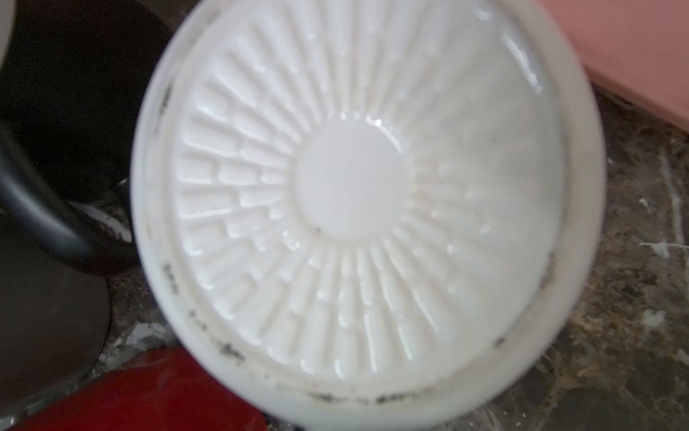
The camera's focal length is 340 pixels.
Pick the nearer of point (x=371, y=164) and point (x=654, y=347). Comparing point (x=371, y=164) and point (x=654, y=347), the smaller distance from the camera belongs to point (x=371, y=164).
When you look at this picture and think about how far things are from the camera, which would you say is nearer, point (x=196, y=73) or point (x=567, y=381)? From the camera's viewpoint, the closer of point (x=196, y=73) and point (x=567, y=381) is point (x=196, y=73).
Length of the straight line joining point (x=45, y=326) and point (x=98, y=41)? The estimated distance from point (x=98, y=41) to point (x=45, y=326) is 4.0 in.
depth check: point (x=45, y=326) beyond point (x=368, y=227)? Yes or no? Yes
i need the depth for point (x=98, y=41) Point (x=98, y=41) sits 4.4 in from the camera.
